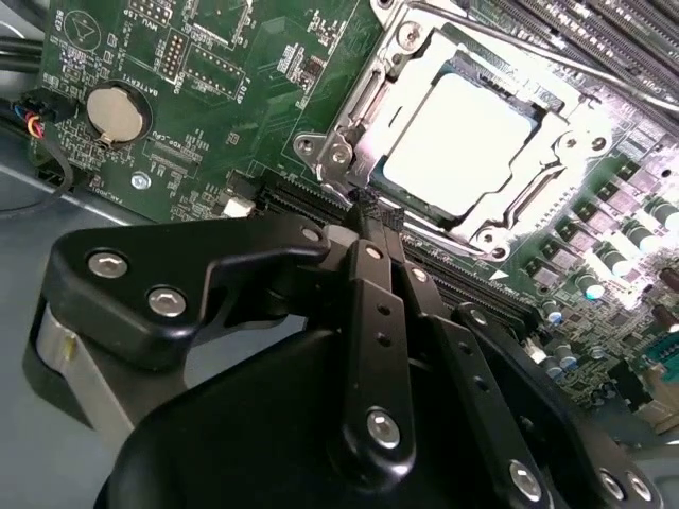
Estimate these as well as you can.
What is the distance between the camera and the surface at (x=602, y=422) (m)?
0.226 m
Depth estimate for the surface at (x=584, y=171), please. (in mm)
161 mm
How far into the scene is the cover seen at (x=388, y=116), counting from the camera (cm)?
14.6 cm
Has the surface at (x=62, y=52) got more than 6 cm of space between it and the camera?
Yep
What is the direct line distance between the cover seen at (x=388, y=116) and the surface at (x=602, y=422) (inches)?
8.1 in
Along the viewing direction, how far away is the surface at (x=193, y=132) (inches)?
6.3 in
